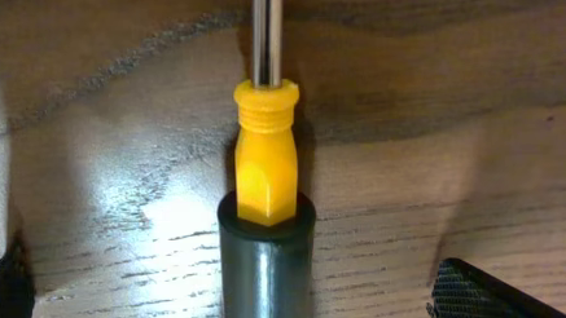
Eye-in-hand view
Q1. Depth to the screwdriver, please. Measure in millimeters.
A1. 69

